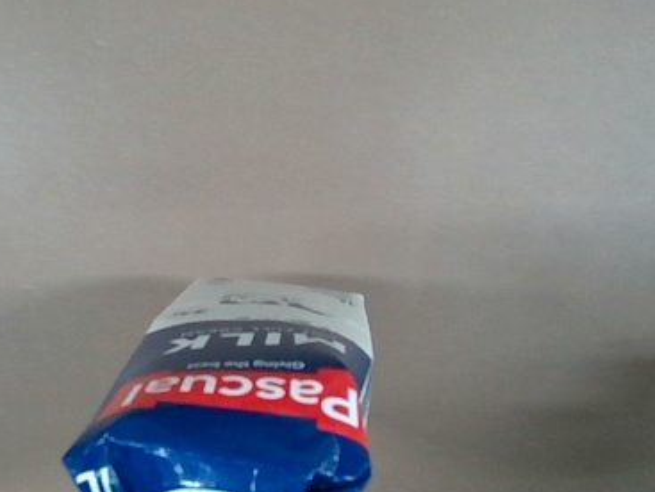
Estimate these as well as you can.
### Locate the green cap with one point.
no green cap in this image

### What's the distance to the spot at (621, 161) from the camera position (mm)?
406 millimetres

### Compute the depth of the carton at (254, 384) in camera coordinates. (Unit: mm)
152 millimetres

